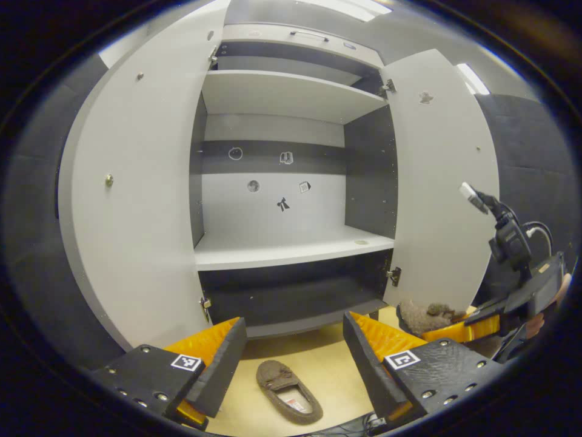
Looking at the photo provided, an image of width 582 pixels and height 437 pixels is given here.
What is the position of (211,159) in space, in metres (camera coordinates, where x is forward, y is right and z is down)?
(0.495, -0.224, -0.189)

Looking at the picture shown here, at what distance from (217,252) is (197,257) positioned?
0.048 m

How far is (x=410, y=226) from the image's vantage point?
399 mm

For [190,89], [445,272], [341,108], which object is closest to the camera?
[190,89]

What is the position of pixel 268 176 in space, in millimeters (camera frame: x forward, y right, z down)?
(557, -67, -139)

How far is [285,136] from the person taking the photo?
1.818ft

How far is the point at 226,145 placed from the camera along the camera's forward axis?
50.1 centimetres

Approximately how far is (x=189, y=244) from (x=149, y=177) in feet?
0.598

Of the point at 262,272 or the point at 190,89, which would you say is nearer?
the point at 190,89

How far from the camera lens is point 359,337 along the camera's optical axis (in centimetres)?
10.2

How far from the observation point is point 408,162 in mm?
385

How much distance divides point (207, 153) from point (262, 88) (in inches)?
10.13

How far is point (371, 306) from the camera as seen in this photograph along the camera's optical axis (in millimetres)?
472

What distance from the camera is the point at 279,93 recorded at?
0.391 meters

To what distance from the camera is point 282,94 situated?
1.315 ft

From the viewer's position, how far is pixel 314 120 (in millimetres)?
575

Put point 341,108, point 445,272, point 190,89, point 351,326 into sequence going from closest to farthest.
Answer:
point 351,326 → point 190,89 → point 445,272 → point 341,108

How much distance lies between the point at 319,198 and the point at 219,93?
46.5 centimetres

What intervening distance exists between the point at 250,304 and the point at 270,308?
65 millimetres

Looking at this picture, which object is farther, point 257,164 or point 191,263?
point 257,164

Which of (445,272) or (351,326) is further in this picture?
(445,272)

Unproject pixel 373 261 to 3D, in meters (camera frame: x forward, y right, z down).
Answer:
(0.555, 0.258, 0.154)

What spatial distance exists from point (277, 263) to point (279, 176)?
0.315 metres
